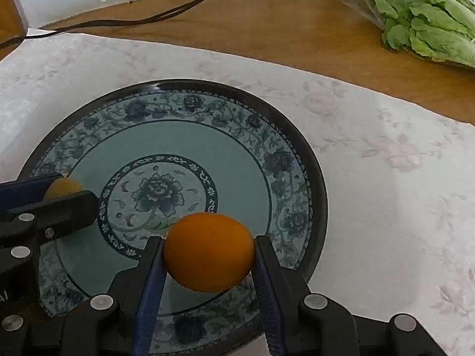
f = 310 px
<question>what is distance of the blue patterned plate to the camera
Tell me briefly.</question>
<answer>The camera is separated from the blue patterned plate by 18.5 centimeters.</answer>
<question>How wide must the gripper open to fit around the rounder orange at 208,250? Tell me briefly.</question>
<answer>The width of the rounder orange at 208,250 is 3.3 centimeters.</answer>
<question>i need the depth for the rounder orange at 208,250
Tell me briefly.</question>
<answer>The rounder orange at 208,250 sits 10.3 centimeters from the camera.</answer>
